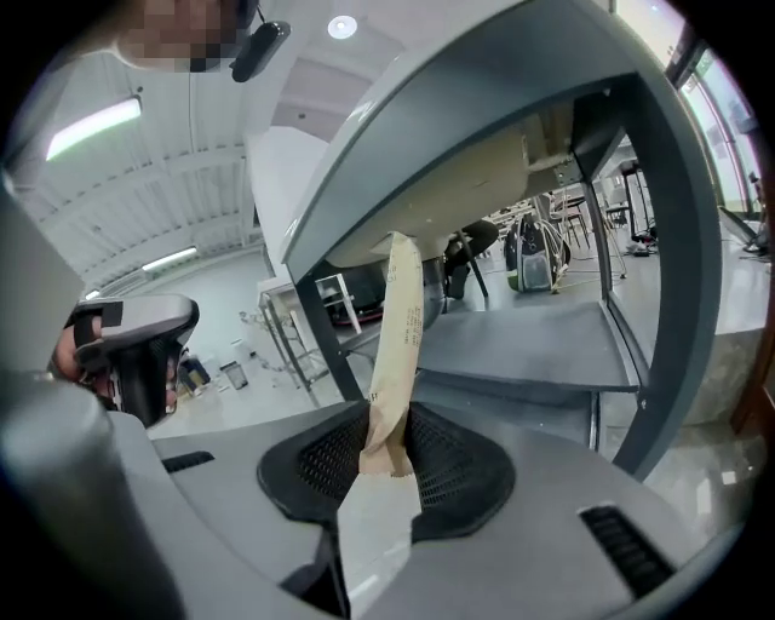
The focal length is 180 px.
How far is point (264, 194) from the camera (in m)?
1.363
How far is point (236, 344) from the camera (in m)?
3.539
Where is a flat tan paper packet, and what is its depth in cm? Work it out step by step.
Location: (399, 345)
Opposite edges: (377, 353), (418, 356)
Apparent size = sqrt((418 - 377)^2 + (356 - 353)^2) = 41 px
Physical size ≈ 2.4 cm
Depth = focal length * physical size / apparent size = 180 * 2.4 / 41 = 10.5 cm
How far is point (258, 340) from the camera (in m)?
1.512
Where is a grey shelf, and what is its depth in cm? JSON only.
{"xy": [533, 340], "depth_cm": 25.7}
